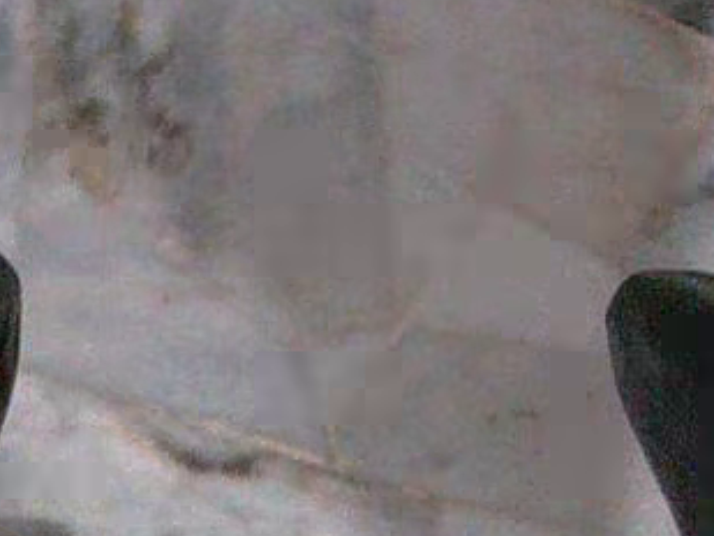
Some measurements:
Depth reading at point [481, 453]?
A: 1378 millimeters
B: 685 millimeters
-> B: 685 millimeters
Verify: point [655, 391] has smaller depth from the camera than point [387, 343].
A: No
B: Yes
-> B: Yes
Give an estimate of the distance between point [655, 391] and point [128, 430].
A: 1014 millimeters
B: 257 millimeters
C: 407 millimeters
D: 642 millimeters
-> D: 642 millimeters
Let me know the depth of point [387, 250].
A: 1608 millimeters
B: 3530 millimeters
C: 733 millimeters
-> C: 733 millimeters
Compute the depth of point [495, 336] in camera coordinates.
A: 1293 millimeters
B: 390 millimeters
C: 710 millimeters
-> C: 710 millimeters
What distance separates point [128, 430] from the camera?
A: 697 millimeters
B: 383 millimeters
-> A: 697 millimeters
